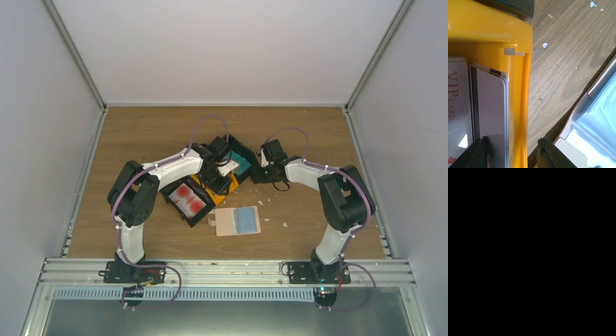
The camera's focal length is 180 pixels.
Prompt: Horizontal and vertical move so the jaws point at the pinkish-grey card at (491, 111)? (in mm)
Response: 11 mm left, 22 mm up

Prompt: What lateral and vertical jog brings the TCP onto the line toward the orange tray at (449, 16)? (in mm)
Response: 16 mm left, 69 mm up

